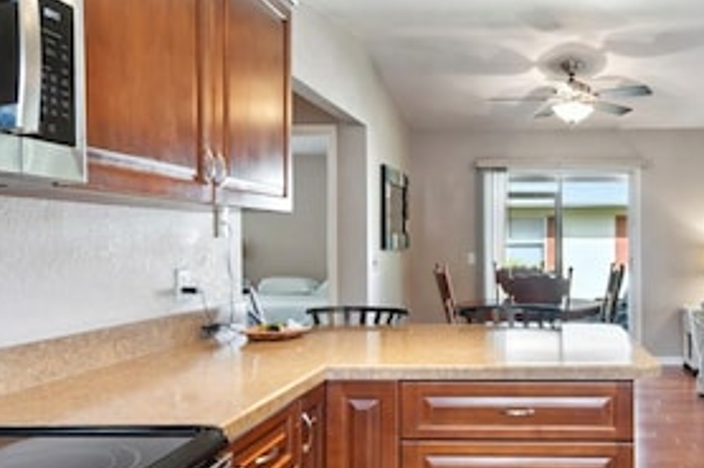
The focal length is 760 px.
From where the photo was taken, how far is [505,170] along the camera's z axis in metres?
7.53

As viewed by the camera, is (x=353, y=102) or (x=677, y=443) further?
(x=353, y=102)

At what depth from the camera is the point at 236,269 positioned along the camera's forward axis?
10.7 ft

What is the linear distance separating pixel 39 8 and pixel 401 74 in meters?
4.83

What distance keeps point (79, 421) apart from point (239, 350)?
101 cm

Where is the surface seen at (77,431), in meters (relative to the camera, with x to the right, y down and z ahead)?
(-0.49, 0.37, 1.56)

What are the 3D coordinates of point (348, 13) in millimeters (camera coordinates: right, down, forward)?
(17, -1350, 4806)

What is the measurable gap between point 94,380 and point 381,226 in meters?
3.72

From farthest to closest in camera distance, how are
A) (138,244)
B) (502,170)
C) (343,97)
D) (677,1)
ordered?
(502,170)
(343,97)
(677,1)
(138,244)

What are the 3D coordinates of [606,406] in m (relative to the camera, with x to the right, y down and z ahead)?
(0.72, 0.49, 2.04)

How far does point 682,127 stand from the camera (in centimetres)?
701

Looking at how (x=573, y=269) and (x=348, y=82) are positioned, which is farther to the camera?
(x=573, y=269)

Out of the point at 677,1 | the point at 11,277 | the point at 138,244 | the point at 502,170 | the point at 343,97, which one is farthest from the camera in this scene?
the point at 502,170

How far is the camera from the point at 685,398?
5600 mm

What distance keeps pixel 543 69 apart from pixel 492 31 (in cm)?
86

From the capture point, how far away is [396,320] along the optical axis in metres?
4.44

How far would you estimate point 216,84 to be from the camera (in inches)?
91.1

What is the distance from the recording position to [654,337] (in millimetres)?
7063

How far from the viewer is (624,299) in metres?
7.38

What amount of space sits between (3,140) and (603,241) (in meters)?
7.40

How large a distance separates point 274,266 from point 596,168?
3386 mm

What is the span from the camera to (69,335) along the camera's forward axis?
2.20 metres

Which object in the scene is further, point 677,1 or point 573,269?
point 573,269
